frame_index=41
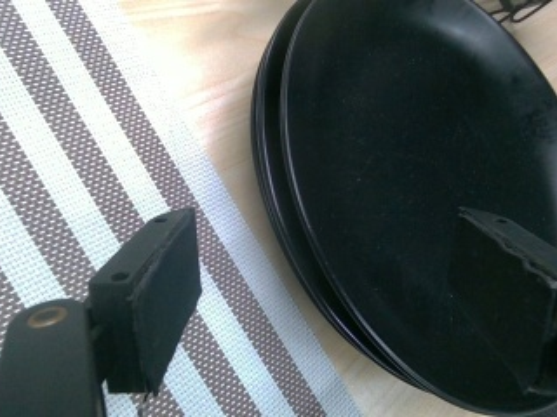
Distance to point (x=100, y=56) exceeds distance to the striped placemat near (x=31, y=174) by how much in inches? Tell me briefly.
That's about 0.9 in.
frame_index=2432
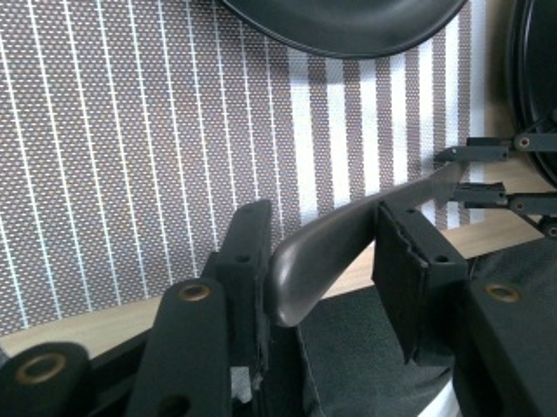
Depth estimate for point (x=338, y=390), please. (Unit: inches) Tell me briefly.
14.3 in.
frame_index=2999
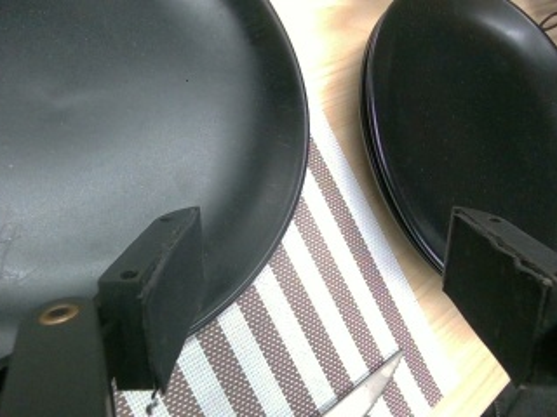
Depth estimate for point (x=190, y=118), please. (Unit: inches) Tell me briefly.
Approximately 6.8 in.
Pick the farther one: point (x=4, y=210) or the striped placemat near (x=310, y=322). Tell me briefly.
That would be the striped placemat near (x=310, y=322).
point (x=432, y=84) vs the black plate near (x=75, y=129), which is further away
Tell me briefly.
That would be point (x=432, y=84).
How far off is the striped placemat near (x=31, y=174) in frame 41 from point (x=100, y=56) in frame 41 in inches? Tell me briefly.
Looks like 2.2 in.
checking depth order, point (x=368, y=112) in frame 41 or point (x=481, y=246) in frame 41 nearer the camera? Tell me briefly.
Should be point (x=481, y=246) in frame 41.
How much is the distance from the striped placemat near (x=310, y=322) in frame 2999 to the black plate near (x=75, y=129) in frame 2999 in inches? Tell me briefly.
About 5.3 in apart.
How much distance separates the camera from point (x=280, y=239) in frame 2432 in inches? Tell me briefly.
The camera is 8.5 in from point (x=280, y=239) in frame 2432.
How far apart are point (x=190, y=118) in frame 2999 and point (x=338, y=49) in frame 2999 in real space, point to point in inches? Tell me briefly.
It comes to 4.4 in.
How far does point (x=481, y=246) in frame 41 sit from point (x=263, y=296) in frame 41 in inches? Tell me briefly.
Around 3.7 in.
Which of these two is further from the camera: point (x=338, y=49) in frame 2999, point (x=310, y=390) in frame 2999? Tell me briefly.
Point (x=338, y=49) in frame 2999, it's more distant.
